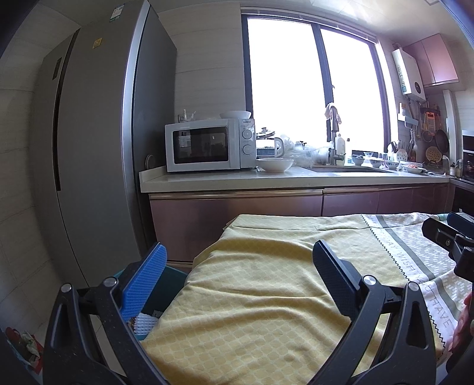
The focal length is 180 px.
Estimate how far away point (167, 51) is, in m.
0.847
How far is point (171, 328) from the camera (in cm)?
15.8
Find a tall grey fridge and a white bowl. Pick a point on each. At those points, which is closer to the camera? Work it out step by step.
Tall grey fridge: pixel (104, 99), depth ≈ 50.8 cm
White bowl: pixel (277, 165), depth ≈ 82.1 cm
Comparison: 50.8 < 82.1
Closer: tall grey fridge
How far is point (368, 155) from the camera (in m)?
1.220
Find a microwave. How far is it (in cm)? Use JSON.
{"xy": [213, 143], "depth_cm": 84.7}
